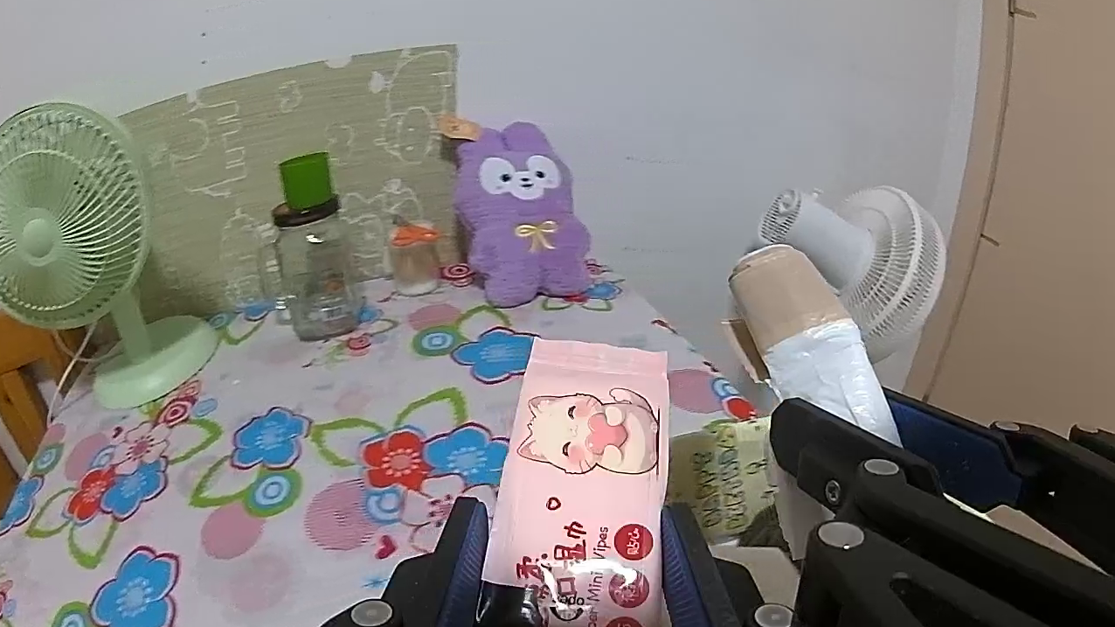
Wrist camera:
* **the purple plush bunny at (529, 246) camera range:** 55.4 cm
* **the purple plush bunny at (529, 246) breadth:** 12.0 cm
